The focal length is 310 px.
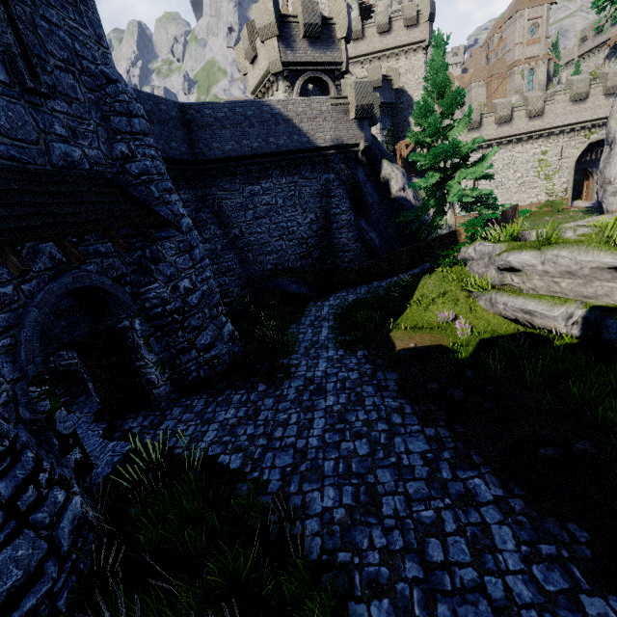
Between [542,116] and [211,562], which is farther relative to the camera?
[542,116]

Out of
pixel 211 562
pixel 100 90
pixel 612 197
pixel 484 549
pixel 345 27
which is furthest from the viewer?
pixel 345 27

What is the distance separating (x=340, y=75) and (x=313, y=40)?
2.87 metres

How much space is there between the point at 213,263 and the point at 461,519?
14815mm

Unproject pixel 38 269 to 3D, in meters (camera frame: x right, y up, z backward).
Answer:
(-5.34, 0.77, -6.10)

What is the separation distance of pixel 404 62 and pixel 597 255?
3979cm

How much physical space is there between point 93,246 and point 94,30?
6406 mm

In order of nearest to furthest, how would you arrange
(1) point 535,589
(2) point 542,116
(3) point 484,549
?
1. (1) point 535,589
2. (3) point 484,549
3. (2) point 542,116

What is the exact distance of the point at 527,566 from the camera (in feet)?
13.3

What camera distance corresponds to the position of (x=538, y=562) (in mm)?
4062

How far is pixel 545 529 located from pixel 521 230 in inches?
383

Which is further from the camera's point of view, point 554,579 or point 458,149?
point 458,149

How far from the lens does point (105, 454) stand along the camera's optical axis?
7.72 m

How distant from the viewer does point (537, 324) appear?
891 cm

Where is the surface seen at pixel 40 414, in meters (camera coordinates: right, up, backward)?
(-4.96, -1.95, -5.70)

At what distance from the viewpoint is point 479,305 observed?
1082cm

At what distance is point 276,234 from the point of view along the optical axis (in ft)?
61.5

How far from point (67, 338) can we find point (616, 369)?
1282 centimetres

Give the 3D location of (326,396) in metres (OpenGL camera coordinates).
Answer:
(0.48, -2.37, -8.28)

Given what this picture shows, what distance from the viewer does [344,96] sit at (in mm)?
18156

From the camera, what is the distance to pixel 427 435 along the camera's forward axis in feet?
20.9

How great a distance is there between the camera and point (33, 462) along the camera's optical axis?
4.78 metres
